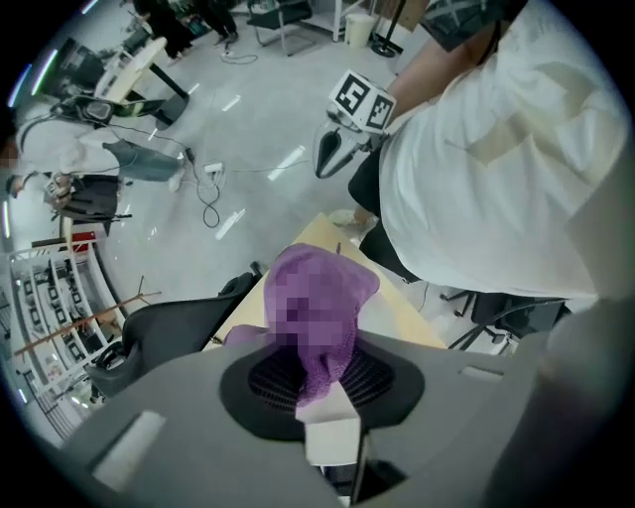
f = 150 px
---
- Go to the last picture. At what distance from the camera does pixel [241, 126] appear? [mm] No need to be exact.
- 1012 millimetres.
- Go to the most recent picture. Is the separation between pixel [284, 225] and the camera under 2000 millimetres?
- Yes.
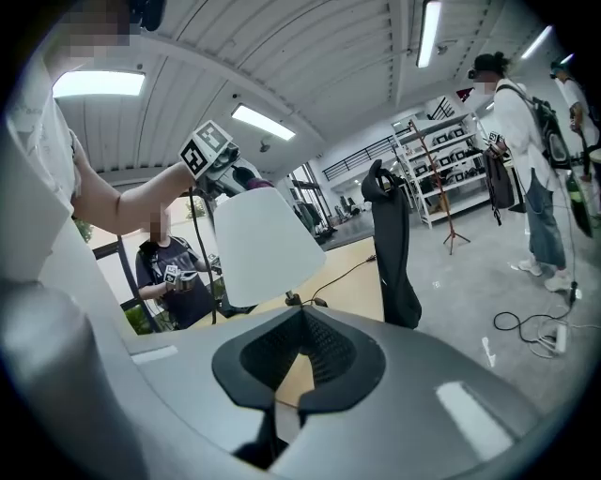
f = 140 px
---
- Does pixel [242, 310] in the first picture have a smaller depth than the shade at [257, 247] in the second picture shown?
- No.
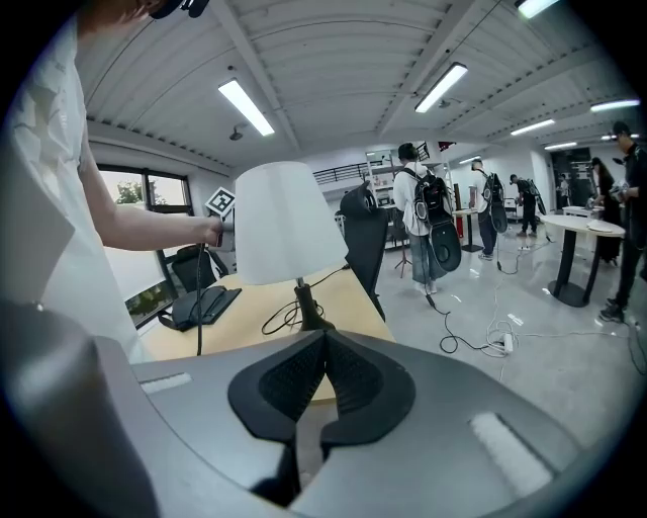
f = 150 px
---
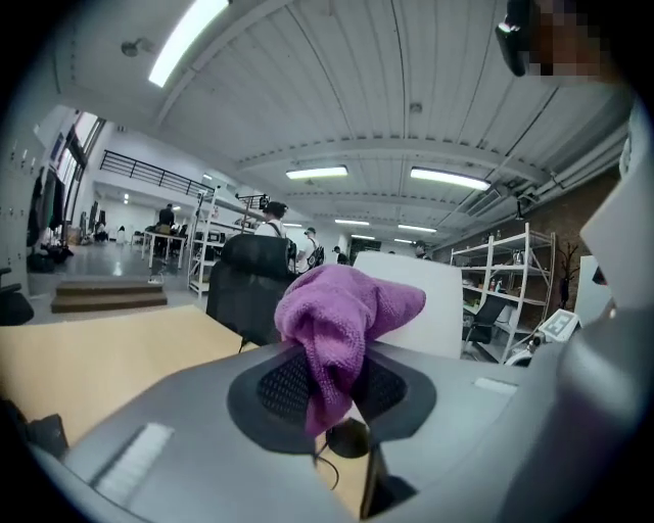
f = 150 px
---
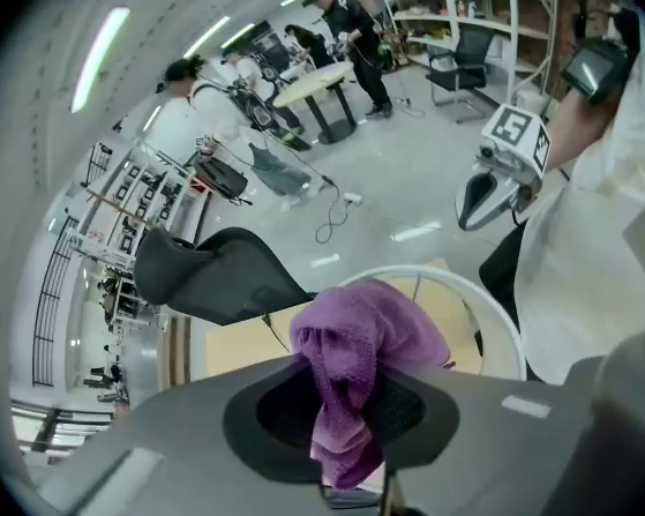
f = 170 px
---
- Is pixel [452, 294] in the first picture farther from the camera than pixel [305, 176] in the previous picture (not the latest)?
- No.
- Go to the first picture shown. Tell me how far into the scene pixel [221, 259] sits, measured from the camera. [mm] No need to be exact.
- 1193 millimetres.
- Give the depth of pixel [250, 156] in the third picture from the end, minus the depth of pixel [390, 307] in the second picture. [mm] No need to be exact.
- 2475 millimetres.
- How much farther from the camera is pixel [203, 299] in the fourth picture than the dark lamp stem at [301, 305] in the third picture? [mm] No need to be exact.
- 1900 millimetres.
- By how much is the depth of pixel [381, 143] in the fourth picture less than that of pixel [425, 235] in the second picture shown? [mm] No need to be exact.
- 268 millimetres.
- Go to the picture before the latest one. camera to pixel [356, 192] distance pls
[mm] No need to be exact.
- 3778 millimetres.
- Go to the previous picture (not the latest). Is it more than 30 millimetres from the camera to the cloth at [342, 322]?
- Yes.
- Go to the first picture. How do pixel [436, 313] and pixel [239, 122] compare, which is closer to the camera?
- Pixel [239, 122].
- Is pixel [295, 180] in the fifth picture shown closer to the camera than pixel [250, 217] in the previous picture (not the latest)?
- Yes.
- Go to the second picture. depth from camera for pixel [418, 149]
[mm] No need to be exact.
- 1998 millimetres.
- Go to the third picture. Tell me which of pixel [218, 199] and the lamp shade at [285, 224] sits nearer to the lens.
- The lamp shade at [285, 224].
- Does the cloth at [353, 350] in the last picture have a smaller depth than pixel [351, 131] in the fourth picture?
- Yes.
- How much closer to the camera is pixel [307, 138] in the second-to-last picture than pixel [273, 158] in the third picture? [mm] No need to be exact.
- 1155 millimetres.
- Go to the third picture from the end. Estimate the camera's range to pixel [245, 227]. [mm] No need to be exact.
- 201 millimetres.
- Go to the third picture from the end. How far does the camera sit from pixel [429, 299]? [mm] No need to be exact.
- 1378 millimetres.
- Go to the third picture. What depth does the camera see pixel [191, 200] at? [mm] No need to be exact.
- 2332 millimetres.
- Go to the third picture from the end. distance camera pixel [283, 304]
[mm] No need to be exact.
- 528 millimetres.
